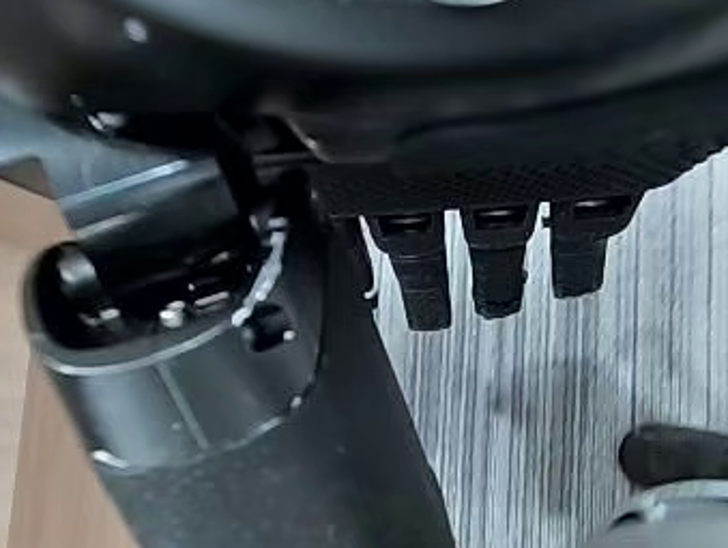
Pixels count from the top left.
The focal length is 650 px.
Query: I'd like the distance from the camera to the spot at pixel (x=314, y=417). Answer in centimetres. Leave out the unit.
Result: 6.5
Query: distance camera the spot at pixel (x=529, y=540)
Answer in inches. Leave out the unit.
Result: 21.4
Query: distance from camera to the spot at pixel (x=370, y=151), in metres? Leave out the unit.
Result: 0.064
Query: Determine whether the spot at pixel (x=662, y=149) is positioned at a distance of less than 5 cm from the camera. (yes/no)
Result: no
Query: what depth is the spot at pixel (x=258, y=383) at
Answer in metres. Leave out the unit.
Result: 0.061
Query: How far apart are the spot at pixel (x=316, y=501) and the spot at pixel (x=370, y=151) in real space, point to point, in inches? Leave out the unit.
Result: 1.4
